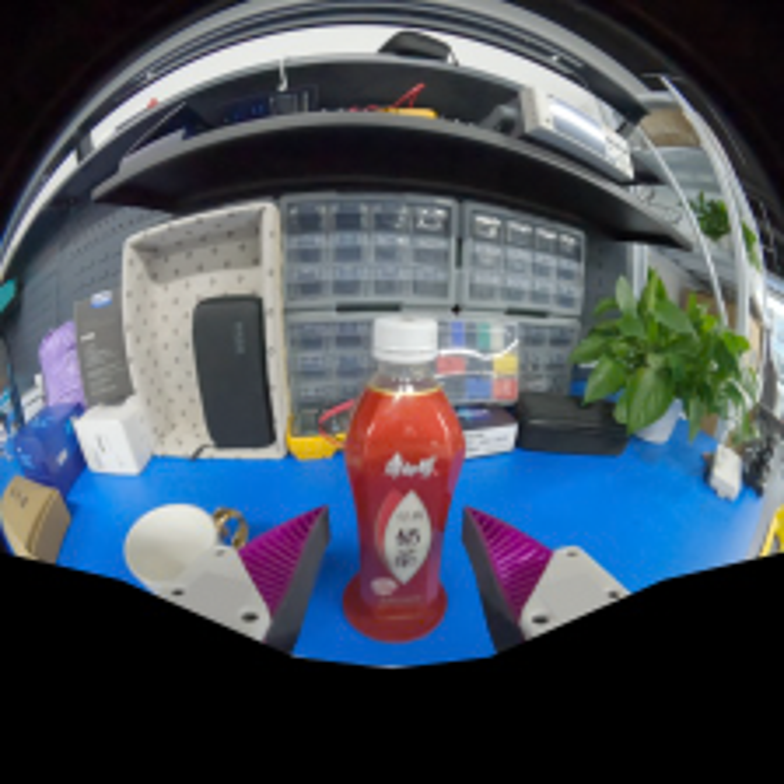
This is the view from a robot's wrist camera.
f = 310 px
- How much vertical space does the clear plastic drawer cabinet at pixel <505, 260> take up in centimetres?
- ~36.9 cm.
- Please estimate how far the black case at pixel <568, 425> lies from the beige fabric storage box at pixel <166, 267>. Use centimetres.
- ~67.8 cm.
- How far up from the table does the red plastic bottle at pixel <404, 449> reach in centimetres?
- ~22.6 cm.
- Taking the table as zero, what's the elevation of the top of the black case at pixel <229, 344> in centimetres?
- ~22.5 cm.
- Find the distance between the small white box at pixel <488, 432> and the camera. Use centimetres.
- ~42.5 cm.
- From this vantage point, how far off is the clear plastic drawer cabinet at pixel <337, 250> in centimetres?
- ~42.2 cm.
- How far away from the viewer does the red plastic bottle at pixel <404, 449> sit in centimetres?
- ~13.1 cm.
